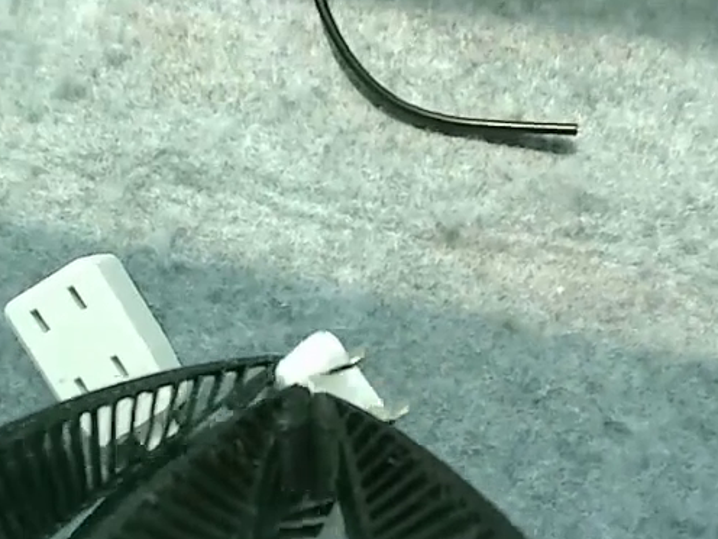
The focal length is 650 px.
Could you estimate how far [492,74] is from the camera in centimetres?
19.9

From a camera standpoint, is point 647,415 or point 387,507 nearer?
point 387,507

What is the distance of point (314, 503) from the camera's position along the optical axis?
12.1 cm

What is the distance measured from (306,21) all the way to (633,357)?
14.2 centimetres

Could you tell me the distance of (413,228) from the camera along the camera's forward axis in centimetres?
19.9

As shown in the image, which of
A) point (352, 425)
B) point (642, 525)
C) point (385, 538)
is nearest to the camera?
point (385, 538)

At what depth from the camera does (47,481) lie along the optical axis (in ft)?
0.386

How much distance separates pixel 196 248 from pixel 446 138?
84 mm

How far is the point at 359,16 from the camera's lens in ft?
0.666

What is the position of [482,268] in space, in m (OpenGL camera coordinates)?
(0.037, 0.000, -0.197)

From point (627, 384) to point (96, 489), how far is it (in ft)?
0.479

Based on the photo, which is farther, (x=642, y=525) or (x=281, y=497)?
(x=642, y=525)

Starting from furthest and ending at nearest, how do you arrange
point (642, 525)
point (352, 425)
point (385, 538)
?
point (642, 525), point (352, 425), point (385, 538)

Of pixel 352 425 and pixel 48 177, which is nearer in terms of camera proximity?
pixel 352 425

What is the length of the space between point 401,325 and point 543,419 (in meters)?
0.051

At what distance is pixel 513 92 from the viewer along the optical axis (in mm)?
198

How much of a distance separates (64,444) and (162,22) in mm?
140

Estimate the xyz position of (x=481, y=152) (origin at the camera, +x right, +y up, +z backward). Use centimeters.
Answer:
(3.7, 3.5, -19.8)

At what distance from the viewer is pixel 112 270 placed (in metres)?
0.191

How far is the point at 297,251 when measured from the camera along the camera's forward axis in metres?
0.201

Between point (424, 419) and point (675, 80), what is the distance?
4.95 inches

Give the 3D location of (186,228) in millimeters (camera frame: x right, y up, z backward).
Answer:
(-54, 13, -205)

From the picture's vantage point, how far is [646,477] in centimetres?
19.0
